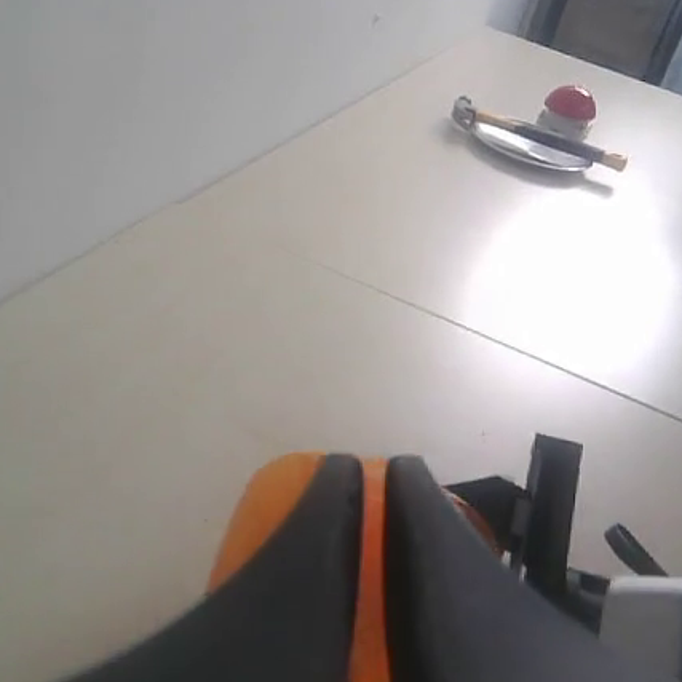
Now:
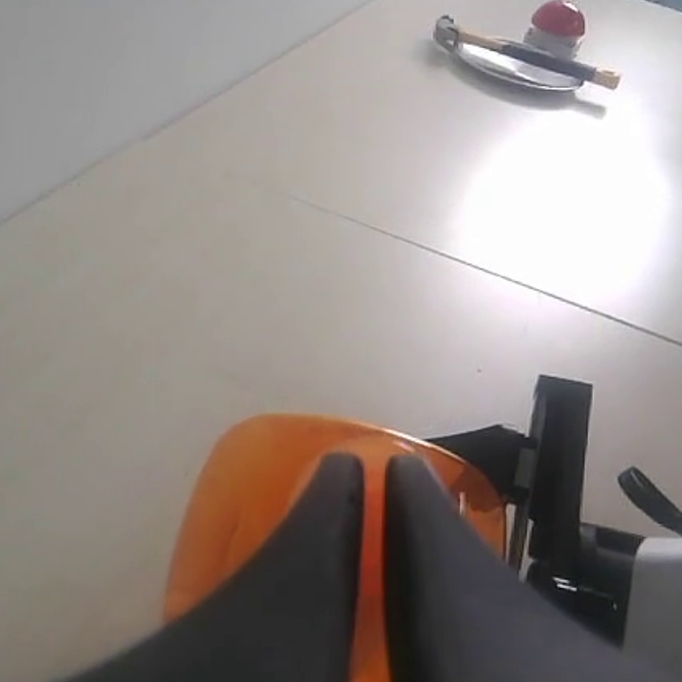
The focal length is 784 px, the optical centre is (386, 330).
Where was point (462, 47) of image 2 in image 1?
[478, 126]
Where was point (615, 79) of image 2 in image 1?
[623, 161]
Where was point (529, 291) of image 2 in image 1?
[533, 360]
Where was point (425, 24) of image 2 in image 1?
[445, 104]
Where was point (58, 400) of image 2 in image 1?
[89, 443]
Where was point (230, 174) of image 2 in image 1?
[256, 238]
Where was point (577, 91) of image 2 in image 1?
[586, 172]
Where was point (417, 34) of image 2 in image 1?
[437, 113]
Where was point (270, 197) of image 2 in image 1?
[293, 261]
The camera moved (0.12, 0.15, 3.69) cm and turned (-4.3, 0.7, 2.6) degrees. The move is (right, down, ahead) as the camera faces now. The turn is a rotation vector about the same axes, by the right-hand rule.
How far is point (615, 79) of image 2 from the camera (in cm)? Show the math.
Match in image 1: (623, 161)
Lens distortion: small
With the camera's turn undone = (623, 161) rotated by (4.3, -0.7, -2.6) degrees = (608, 88)
Shift in y = 88 - 79 = 9 px, too small to triangulate
Depth: about 105.3 cm
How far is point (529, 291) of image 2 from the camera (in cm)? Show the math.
Match in image 1: (533, 360)
Lens distortion: small
With the camera's turn undone = (533, 360) rotated by (4.3, -0.7, -2.6) degrees = (523, 295)
Shift in x = 523 - 529 = -6 px, too small to triangulate
Depth: about 65.3 cm
